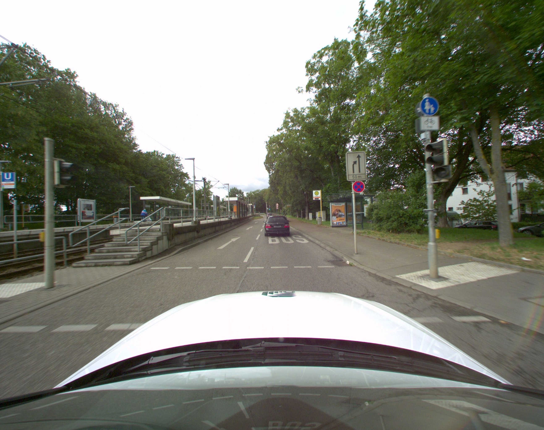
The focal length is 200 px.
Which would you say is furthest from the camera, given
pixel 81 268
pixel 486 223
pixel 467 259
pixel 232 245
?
pixel 486 223

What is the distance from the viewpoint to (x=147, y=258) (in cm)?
726

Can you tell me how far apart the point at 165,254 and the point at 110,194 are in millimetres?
36824

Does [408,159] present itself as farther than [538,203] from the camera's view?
Yes

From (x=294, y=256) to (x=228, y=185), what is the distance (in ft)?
57.4

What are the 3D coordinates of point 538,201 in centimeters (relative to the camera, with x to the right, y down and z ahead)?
(804, -38, 624)

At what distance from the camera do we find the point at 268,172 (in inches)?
1278

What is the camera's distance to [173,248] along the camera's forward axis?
29.3ft

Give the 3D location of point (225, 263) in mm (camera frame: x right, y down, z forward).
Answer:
(-1609, 1572, 6531)

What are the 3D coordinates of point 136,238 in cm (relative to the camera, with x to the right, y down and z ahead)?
(-537, 94, 784)

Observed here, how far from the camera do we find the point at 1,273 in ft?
21.1

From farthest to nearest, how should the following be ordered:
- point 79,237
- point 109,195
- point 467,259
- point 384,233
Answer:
point 109,195 > point 79,237 > point 384,233 > point 467,259

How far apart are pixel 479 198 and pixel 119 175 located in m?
52.6

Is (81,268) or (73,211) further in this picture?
(73,211)

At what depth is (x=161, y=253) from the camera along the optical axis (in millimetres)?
8030

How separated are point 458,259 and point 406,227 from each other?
520 centimetres

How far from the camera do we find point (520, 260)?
5.24 meters

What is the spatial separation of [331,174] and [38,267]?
2186 centimetres

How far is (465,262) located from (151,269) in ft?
28.6

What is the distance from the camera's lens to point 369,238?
1046cm

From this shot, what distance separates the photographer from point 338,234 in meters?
13.2

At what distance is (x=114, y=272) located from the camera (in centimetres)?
545

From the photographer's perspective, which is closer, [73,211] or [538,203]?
[538,203]
